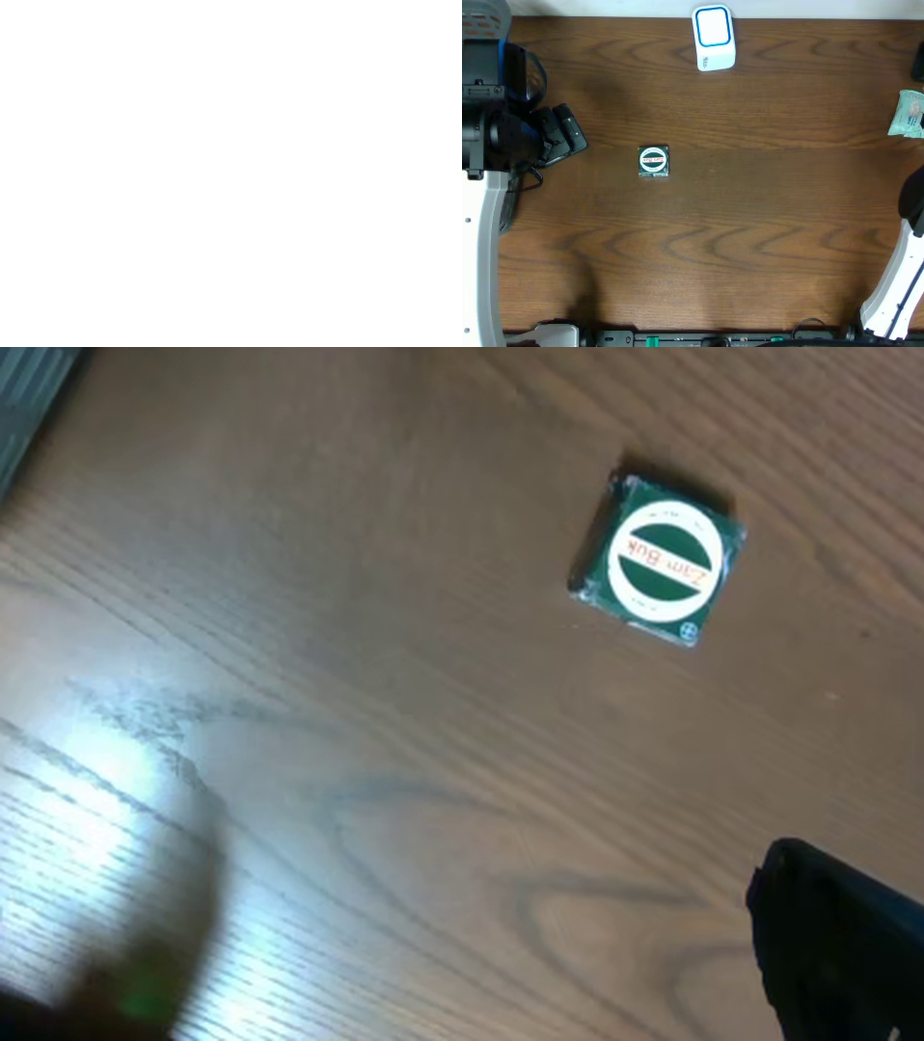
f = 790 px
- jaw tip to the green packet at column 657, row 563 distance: 304 mm
